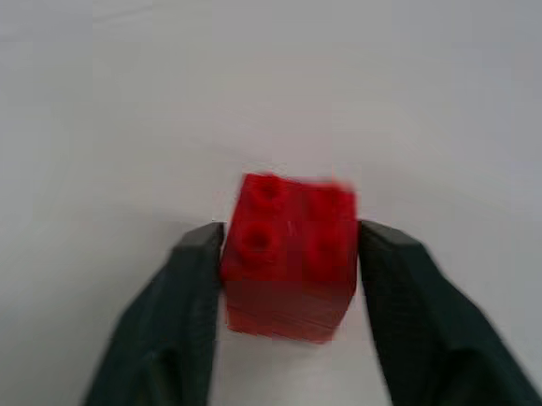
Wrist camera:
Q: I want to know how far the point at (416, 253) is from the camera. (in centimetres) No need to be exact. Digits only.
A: 7
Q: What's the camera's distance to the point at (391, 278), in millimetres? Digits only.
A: 76
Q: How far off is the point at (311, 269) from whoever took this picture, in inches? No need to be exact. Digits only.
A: 3
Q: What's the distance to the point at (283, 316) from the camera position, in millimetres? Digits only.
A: 99
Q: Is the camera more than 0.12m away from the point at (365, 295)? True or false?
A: false
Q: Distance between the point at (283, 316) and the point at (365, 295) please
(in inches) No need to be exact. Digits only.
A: 1
